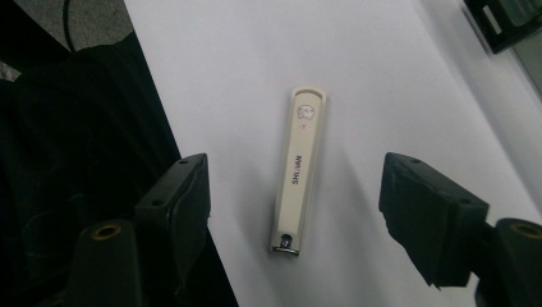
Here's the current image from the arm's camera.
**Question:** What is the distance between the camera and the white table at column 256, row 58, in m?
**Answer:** 0.129 metres.

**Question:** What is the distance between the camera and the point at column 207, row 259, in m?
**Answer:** 0.123 metres.

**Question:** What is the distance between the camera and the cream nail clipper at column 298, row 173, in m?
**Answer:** 0.110 metres.

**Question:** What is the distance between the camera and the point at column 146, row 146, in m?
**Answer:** 0.168 metres.

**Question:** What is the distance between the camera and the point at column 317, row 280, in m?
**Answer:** 0.117 metres.

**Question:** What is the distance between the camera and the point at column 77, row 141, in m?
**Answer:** 0.149 metres.

